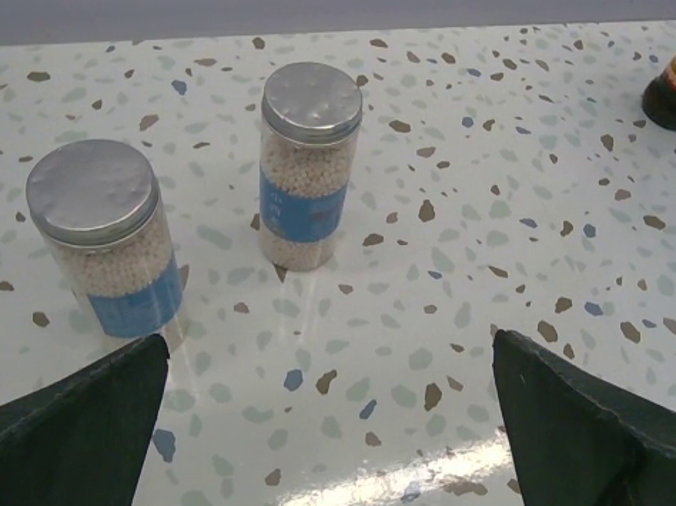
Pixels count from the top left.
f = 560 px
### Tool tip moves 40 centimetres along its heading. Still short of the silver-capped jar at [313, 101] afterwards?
no

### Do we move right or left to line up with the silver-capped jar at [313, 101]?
The silver-capped jar at [313, 101] lies to the gripper's left.

